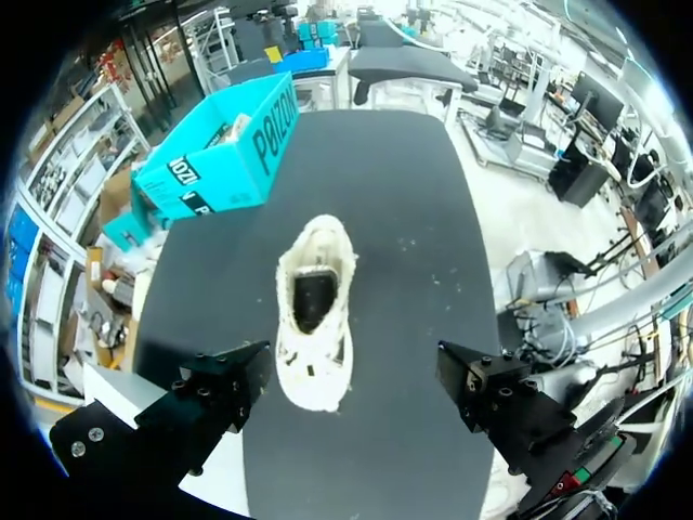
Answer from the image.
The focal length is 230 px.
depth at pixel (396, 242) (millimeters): 376
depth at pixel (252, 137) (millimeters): 333
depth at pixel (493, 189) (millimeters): 1442
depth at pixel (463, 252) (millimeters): 365
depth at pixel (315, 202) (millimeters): 419
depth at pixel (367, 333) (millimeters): 311
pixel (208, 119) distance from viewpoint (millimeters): 499
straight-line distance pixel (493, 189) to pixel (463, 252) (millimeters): 1500
